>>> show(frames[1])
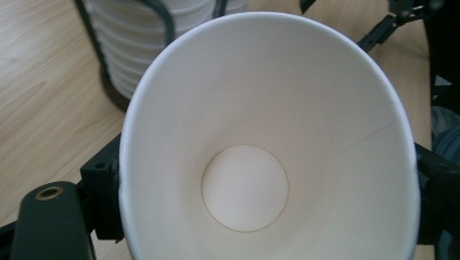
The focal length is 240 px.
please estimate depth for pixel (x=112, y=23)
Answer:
About 0.146 m
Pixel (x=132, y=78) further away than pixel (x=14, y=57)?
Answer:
No
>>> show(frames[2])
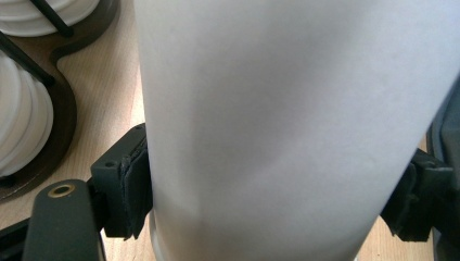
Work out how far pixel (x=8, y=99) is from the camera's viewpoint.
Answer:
About 0.112 m
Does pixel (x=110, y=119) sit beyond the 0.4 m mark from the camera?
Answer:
No
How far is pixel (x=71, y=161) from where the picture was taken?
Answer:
About 0.155 m
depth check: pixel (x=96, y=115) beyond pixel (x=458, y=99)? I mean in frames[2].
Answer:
No
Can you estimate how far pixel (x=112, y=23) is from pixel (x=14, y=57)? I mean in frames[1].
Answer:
About 0.151 m
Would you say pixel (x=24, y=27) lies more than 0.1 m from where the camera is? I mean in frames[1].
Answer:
Yes
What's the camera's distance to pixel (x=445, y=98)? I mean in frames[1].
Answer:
About 0.394 m
